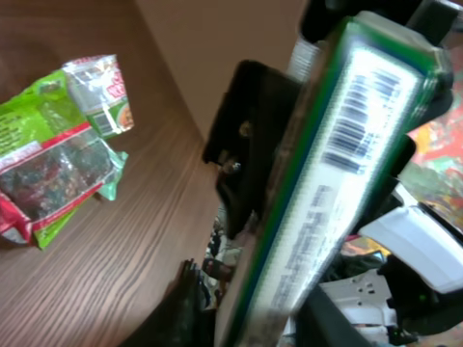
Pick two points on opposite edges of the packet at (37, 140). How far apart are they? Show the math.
True span ≈ 13.2 cm
Opposite edges: (11, 100), (79, 204)
Span in pixels = sqrt((79 - 11)^2 + (204 - 100)^2) = 124 px
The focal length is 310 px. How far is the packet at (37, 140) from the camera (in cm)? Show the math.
Depth = focal length * true span / span in pixels = 310 * 13.2 / 124 = 33.0 cm
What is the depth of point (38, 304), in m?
0.331
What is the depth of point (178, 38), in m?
0.814
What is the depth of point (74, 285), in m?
0.379
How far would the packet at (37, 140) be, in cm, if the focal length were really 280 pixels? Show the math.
Depth = focal length * true span / span in pixels = 280 * 13.2 / 124 = 29.8 cm
